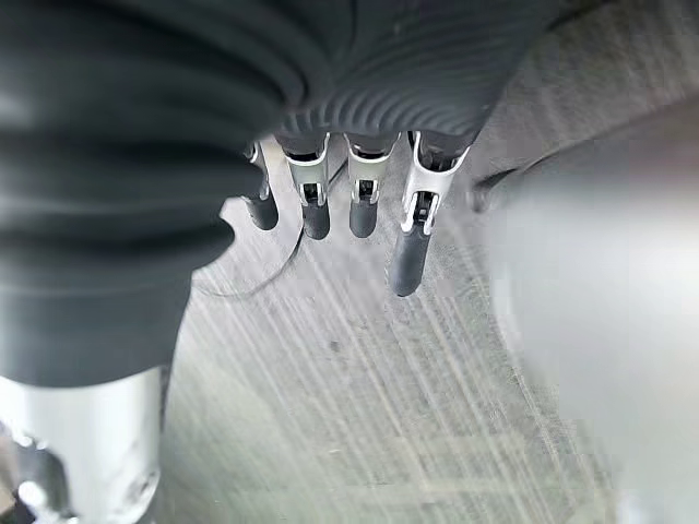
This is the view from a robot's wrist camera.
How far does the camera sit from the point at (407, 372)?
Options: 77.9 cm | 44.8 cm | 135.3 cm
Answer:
77.9 cm
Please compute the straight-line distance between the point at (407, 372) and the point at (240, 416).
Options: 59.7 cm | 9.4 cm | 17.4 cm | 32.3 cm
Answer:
59.7 cm
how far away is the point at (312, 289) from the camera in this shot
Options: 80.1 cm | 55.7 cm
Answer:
80.1 cm
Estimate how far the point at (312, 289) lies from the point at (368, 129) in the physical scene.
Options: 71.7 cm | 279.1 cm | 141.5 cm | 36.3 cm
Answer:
71.7 cm
